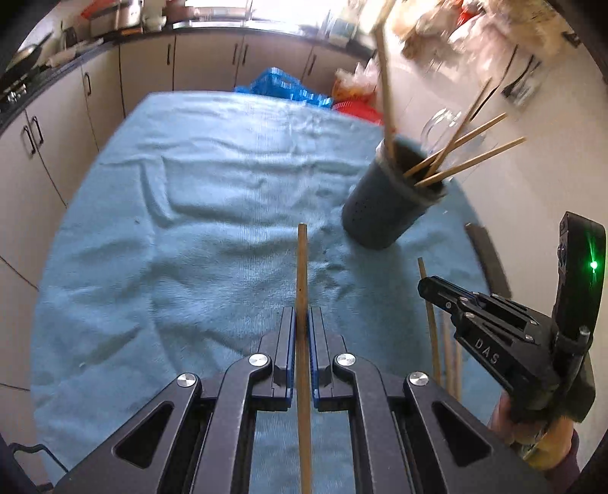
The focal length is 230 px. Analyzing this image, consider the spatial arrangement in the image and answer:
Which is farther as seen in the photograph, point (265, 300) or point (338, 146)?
point (338, 146)

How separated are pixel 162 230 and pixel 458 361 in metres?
0.358

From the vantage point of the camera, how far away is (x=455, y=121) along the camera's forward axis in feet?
1.112

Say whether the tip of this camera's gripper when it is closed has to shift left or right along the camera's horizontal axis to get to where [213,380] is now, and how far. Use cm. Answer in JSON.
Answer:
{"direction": "left", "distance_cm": 3.2}

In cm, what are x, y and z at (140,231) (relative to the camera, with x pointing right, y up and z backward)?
(-15.5, 2.1, -18.5)

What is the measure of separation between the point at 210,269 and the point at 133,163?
0.186 metres

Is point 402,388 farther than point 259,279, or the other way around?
point 259,279

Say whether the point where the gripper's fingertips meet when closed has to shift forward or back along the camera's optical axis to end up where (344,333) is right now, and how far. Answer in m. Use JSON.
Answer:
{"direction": "forward", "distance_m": 0.068}

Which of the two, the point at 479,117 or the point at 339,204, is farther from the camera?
the point at 479,117

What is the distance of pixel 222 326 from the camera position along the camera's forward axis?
17.0 centimetres

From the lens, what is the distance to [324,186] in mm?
290

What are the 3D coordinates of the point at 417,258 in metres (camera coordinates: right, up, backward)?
(0.150, -0.007, -0.277)

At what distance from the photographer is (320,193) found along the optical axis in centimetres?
28.0

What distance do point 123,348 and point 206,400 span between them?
13.1 centimetres

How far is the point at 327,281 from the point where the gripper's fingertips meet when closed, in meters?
0.093

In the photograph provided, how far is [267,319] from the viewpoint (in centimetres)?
18.5

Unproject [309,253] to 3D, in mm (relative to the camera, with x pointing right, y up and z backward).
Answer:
(8, 0, -230)

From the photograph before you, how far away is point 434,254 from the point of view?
0.291 meters

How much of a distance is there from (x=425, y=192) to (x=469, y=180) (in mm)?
549

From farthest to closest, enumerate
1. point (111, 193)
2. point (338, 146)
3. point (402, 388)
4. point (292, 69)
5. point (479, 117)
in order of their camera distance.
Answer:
point (292, 69), point (479, 117), point (338, 146), point (111, 193), point (402, 388)

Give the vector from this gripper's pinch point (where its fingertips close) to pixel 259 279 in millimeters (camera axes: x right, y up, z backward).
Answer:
(-37, 12, -70)

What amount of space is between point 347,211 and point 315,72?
1219 millimetres

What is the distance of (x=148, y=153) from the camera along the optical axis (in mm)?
236

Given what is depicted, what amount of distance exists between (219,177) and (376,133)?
35.9 cm

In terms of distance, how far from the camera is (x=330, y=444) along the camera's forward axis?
14.2 centimetres

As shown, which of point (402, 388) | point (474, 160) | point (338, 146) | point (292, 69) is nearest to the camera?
point (402, 388)

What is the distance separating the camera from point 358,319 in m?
0.209
